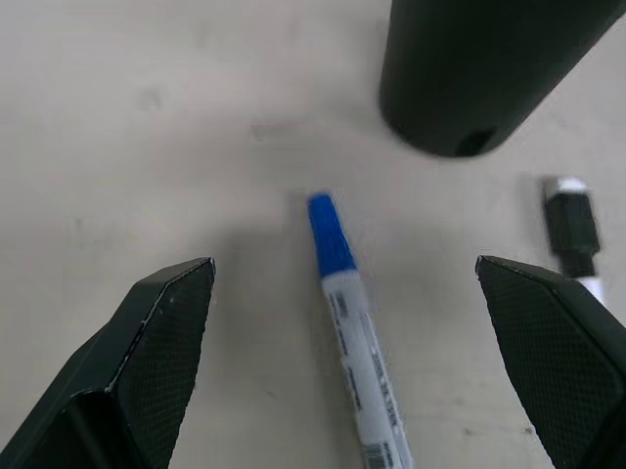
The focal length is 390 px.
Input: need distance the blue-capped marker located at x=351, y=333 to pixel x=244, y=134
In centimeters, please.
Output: About 9.6cm, straight-line.
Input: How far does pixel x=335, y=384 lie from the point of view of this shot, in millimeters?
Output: 133mm or so.
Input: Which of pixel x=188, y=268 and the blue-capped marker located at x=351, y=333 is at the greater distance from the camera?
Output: The blue-capped marker located at x=351, y=333 is deeper.
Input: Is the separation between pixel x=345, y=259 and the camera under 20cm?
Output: Yes.
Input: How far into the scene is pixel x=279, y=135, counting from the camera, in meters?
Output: Pixel x=279, y=135 sits about 0.168m away.
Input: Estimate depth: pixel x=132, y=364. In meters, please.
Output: About 0.060m.
